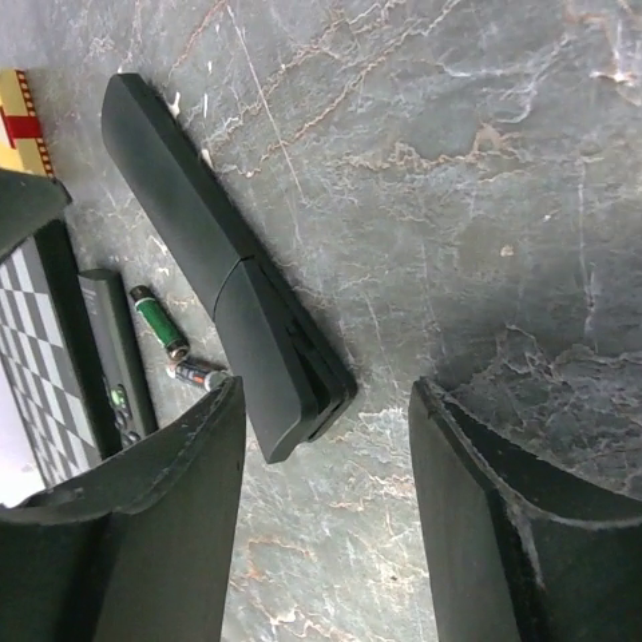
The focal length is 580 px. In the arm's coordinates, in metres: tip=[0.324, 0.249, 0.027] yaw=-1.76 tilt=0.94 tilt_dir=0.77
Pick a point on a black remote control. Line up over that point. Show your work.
Black remote control: pixel (102, 288)
Going straight down, the gripper lands at: (382, 364)
Offset right in the picture ≈ -0.192 m
Offset up in the picture ≈ -0.027 m (as if seen from straight overhead; perspective puts the point's pixel above the landing spot)
Picture right, in the arm's axes = (cos(yaw), sin(yaw)) = (cos(-1.76), sin(-1.76)) = (-0.188, -0.982)
Picture up, in the arm's axes = (-sin(yaw), cos(yaw)) = (0.982, -0.188)
Move = offset right × picture right + offset up × picture up = -0.192 × (-0.188, -0.982) + (-0.027) × (0.982, -0.188) = (0.010, 0.194) m
Goal = tip + move = (0.324, 0.249) + (0.010, 0.194) = (0.334, 0.443) m
Distance to move = √(0.010² + 0.194²) = 0.194 m
Lined up before the move (within 0.02 m)? 0.194 ≥ 0.02, so no
